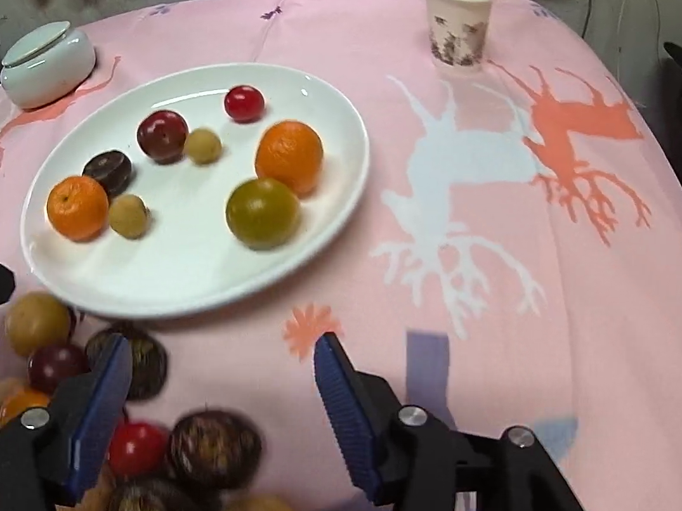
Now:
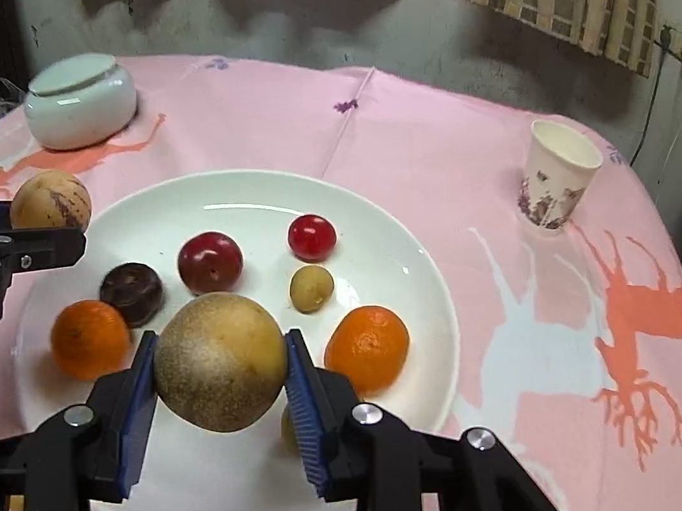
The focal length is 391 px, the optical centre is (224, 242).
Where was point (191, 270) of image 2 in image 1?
[148, 141]
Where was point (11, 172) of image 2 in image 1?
[0, 134]
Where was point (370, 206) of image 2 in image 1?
[287, 70]
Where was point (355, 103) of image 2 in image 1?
[279, 10]
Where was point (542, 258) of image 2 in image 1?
[460, 88]
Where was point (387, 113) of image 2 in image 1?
[310, 11]
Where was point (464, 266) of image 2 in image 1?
[382, 102]
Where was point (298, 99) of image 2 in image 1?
[231, 19]
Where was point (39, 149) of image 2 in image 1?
[20, 112]
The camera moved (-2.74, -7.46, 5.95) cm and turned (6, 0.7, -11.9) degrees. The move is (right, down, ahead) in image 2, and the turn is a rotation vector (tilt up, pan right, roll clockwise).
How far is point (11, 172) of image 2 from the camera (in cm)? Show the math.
In image 1: (0, 134)
Lens distortion: too large to triangulate
Estimated depth ~ 40.1 cm
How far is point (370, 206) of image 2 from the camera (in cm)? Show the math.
In image 1: (287, 70)
Lens distortion: too large to triangulate
Estimated depth ~ 26.1 cm
